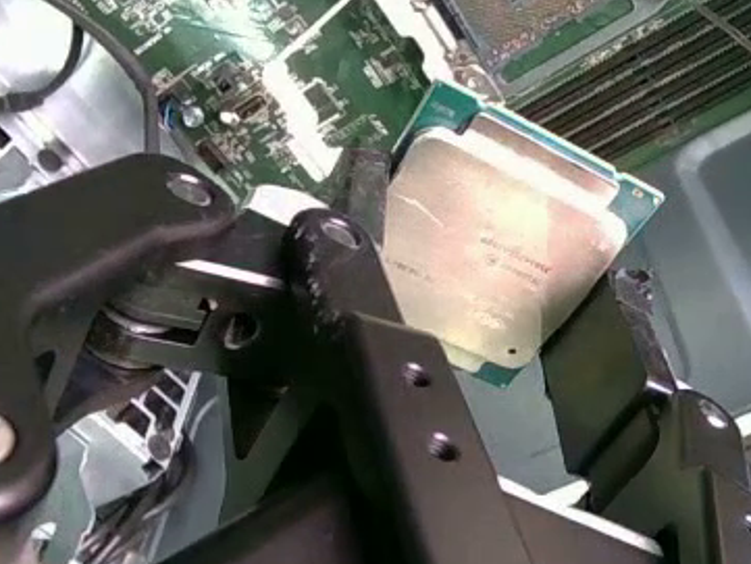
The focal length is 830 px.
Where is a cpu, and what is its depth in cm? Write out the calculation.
Pixel: (498, 261)
Opposite edges: (387, 186), (587, 293)
Apparent size = sqrt((587 - 387)^2 + (293 - 186)^2) = 227 px
True size: about 4.2 cm
Depth = focal length * true size / apparent size = 830 * 4.2 / 227 = 15.4 cm
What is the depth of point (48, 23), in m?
0.311
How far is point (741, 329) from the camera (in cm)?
23.8
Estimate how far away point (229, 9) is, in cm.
29.4
